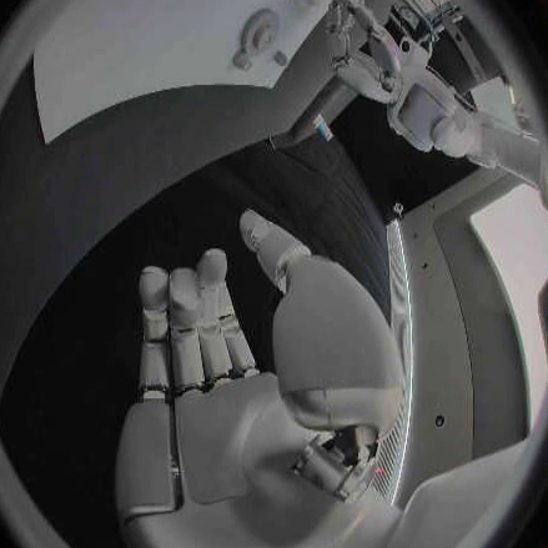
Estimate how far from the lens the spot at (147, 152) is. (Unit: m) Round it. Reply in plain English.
Somewhere near 0.17 m.
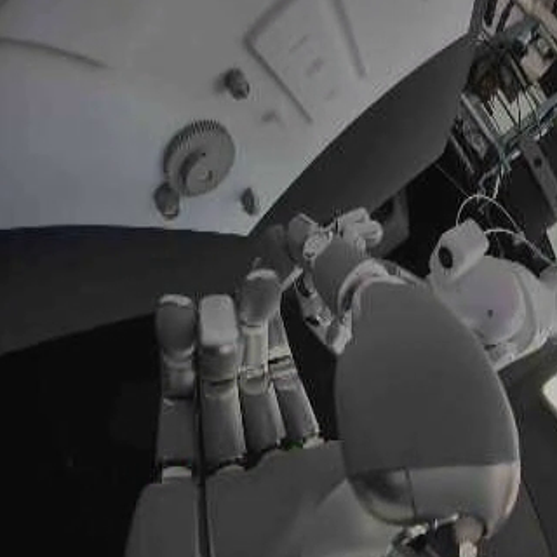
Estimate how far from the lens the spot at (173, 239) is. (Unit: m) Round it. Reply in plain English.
Somewhere near 0.27 m.
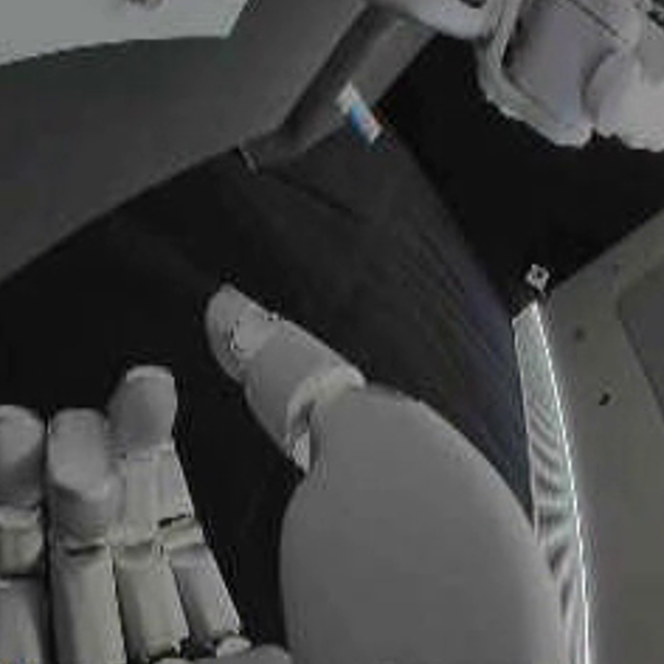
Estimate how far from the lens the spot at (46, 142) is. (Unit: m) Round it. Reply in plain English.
Somewhere near 0.22 m.
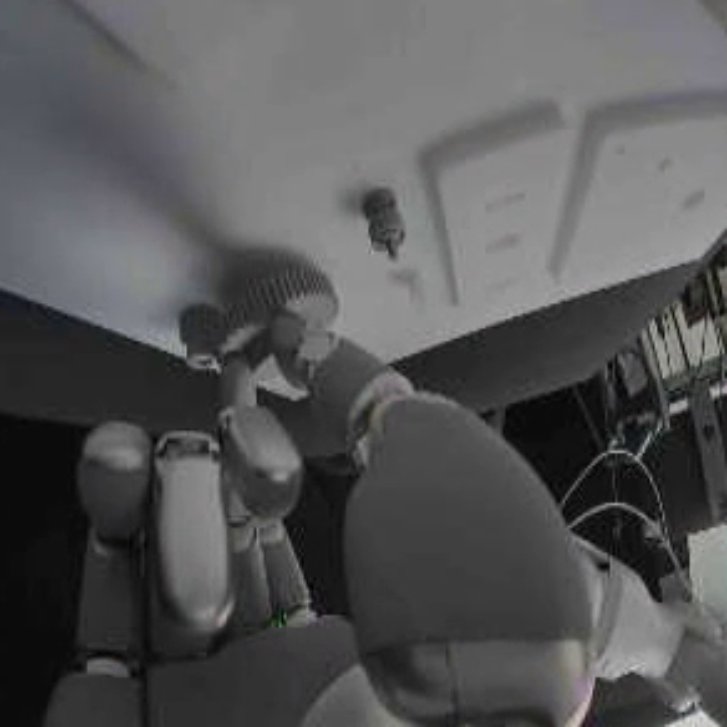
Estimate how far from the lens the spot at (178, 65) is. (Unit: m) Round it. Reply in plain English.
Somewhere near 0.06 m.
